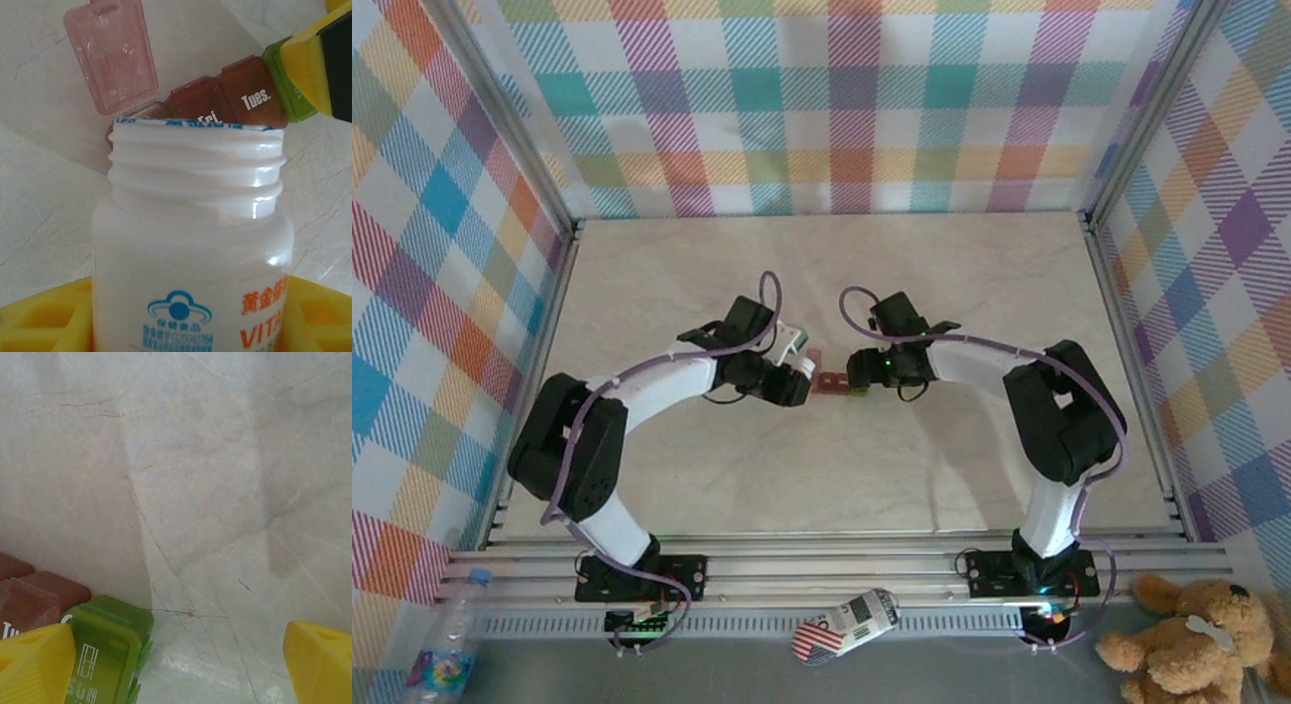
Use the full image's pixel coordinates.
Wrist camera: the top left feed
The straight-line distance between the white bottle at x=190, y=234 and the containers at x=238, y=98 is 3.9 in.
The white bottle at x=190, y=234 sits 2.1 in from the camera.
The containers at x=238, y=98 sits 5.3 in from the camera.
Pixel x=29, y=244 is at a depth of 5.0 in.
From the viewpoint of this photo, pixel x=337, y=241 is 7.4 in away.
Comparing pixel x=180, y=31 with pixel x=184, y=218, the nearer to the camera is pixel x=184, y=218.
The distance separating pixel x=345, y=45 and pixel x=184, y=218 is roughly 3.6 in.
